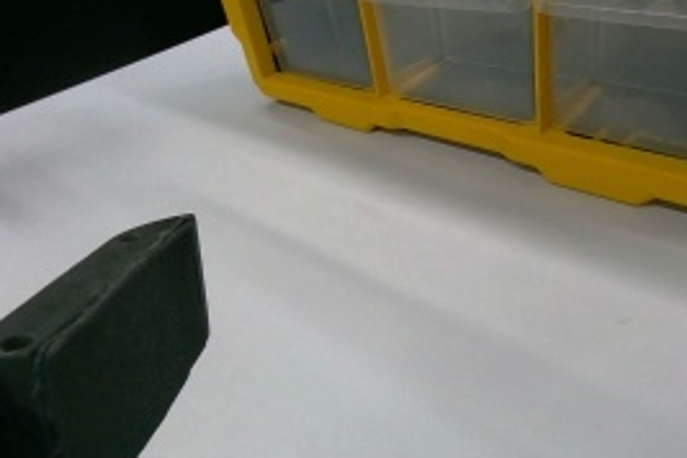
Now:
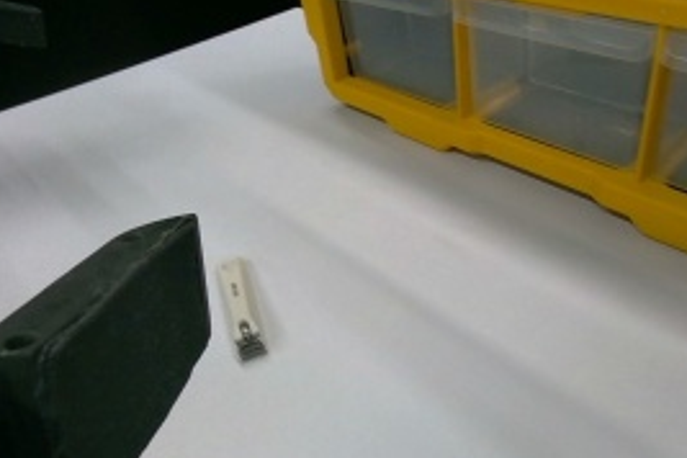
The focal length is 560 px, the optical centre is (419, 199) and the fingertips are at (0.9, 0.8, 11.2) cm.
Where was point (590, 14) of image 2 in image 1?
out of view
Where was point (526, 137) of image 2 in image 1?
[438, 106]
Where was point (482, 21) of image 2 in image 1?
out of view
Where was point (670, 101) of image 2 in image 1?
[556, 48]
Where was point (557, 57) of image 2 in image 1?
[472, 36]
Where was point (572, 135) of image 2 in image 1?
[480, 99]
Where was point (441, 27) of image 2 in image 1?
[350, 10]
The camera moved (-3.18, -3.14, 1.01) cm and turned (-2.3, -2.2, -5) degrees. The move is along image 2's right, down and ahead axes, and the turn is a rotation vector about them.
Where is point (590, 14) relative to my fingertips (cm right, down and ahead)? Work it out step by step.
Match in image 1: out of view, so can't triangulate
Estimated depth ≈ 25.7 cm
Right of the camera = (x - centre x) * depth / focal length = (590 - 419) * 25.7 / 560 = 7.8 cm
Down from the camera = (y - centre y) * depth / focal length = (14 - 199) * 25.7 / 560 = -8.5 cm
From the fingertips = (right, down, depth) - fingertips = (7.8, -8.5, 25.7) - (0.9, 0.8, 11.2) = (6.9, -9.3, 14.5) cm
If I closed now, would that point be between the fingertips? no
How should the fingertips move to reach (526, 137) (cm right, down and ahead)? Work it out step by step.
Match in image 1: (438, 106)
Lens distortion: small
Without the rotation = (438, 106) rotated by (2.3, 2.2, 5) degrees = (469, 85)
Shift in x = 469 - 526 = -57 px
Pixels from centre = 469 - 419 = 50 px
Depth = (focal length * move right - pixels from centre * move ahead) / shift = (560 * (-3.18) - 50 * 1.01) / (-57) = (-1780.8 - 50.5) / (-57) = -1831.3 / (-57) = 32.1 cm
Right of the camera = (x - centre x) * depth / focal length = (526 - 419) * 32.1 / 560 = 6.1 cm
Down from the camera = (y - centre y) * depth / focal length = (137 - 199) * 32.1 / 560 = -3.6 cm
From the fingertips = (right, down, depth) - fingertips = (6.1, -3.6, 32.1) - (0.9, 0.8, 11.2) = (5.2, -4.4, 20.9) cm
If I closed now, would that point be between the fingertips? no
